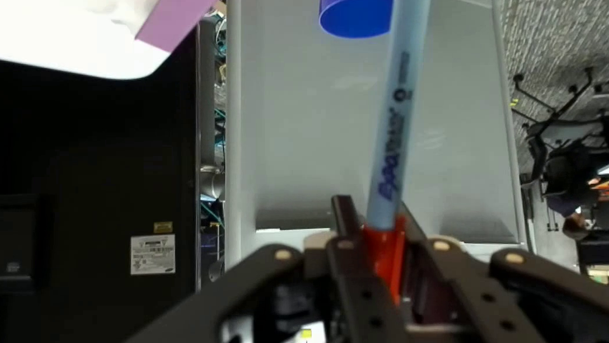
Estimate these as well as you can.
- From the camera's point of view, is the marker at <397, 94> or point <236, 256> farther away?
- Point <236, 256>.
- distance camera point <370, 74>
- 131.2 cm.
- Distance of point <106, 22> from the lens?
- 27.4 cm.
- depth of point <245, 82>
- 119.9 cm.
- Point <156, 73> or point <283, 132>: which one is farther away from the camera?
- Point <283, 132>.
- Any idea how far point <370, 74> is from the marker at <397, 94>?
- 122.8 cm.
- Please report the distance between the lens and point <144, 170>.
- 80.7 cm.
